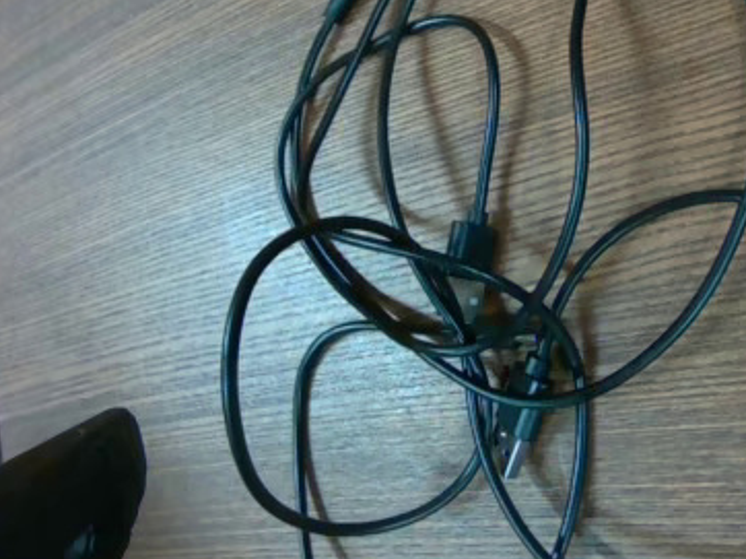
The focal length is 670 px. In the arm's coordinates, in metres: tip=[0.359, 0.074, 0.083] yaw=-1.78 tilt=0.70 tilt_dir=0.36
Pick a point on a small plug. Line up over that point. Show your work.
Small plug: at (528, 384)
Going straight down, the gripper lands at: (607, 379)
Error right in the picture ≈ -0.022 m
Error up in the picture ≈ -0.003 m
Picture right, in the arm's axes = (cos(yaw), sin(yaw)) = (cos(-1.78), sin(-1.78)) = (-0.208, -0.978)
Picture up, in the arm's axes = (-sin(yaw), cos(yaw)) = (0.978, -0.208)
Move = error right * picture right + error up * picture up = -0.022 * (-0.208, -0.978) + (-0.003) * (0.978, -0.208) = (0.002, 0.022) m
Goal = tip + move = (0.359, 0.074) + (0.002, 0.022) = (0.361, 0.096) m
Distance to move = sqrt(0.002^2 + 0.022^2) = 0.022 m
Lined up to begin with (within 0.02 m)? 0.022 >= 0.02, so no
